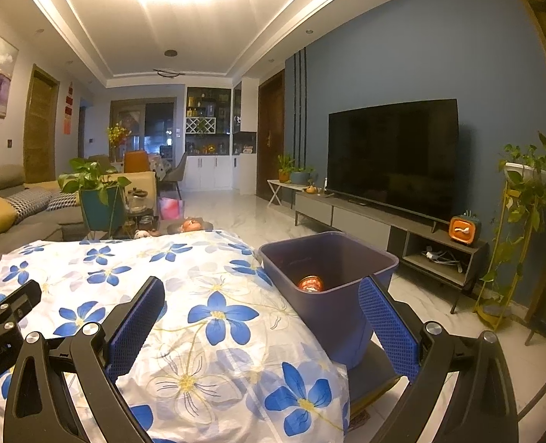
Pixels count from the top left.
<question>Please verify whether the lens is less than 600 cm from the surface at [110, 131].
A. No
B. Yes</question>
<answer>B</answer>
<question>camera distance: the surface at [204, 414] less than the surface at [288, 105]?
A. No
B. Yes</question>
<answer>B</answer>
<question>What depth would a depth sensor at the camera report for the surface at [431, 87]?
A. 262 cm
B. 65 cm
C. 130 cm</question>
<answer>C</answer>
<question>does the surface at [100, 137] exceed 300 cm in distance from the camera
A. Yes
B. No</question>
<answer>A</answer>
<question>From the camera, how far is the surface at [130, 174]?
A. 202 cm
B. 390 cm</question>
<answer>A</answer>
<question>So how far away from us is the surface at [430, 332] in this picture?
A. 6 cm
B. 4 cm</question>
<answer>A</answer>
